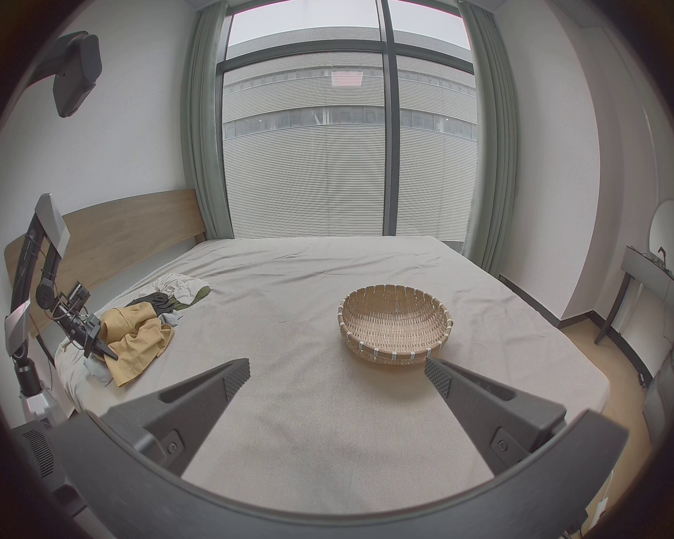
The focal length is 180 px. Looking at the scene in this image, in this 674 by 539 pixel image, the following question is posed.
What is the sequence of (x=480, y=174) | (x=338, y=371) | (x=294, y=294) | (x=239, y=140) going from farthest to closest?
(x=239, y=140), (x=480, y=174), (x=294, y=294), (x=338, y=371)

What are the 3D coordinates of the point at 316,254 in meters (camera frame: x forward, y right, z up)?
(1.008, -0.111, 0.089)

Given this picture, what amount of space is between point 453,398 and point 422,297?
0.460 meters

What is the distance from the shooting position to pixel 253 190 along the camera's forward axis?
1.372 m

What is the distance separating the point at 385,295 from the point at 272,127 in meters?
1.520

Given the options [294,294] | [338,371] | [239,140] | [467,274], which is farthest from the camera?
[239,140]

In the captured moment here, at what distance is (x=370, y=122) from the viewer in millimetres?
1164

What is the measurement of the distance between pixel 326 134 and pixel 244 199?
859mm

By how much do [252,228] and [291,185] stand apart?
50.9cm

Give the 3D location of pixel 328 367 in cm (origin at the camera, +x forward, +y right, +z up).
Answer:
(36.2, -1.6, -20.9)

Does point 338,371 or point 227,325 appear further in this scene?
point 227,325

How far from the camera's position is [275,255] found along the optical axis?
1010mm

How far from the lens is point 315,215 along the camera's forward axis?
1.451 metres

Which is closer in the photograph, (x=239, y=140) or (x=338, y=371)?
(x=338, y=371)

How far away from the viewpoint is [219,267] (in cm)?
87.0

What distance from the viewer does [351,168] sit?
1.313m

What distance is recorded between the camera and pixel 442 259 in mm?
914

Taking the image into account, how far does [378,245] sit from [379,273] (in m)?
0.419

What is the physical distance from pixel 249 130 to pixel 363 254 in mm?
1385

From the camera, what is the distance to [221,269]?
83.7 centimetres

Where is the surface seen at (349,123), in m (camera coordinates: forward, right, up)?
(1.169, 0.101, 1.132)

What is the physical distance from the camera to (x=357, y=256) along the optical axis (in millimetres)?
960

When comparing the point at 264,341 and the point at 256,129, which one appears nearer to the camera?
the point at 264,341
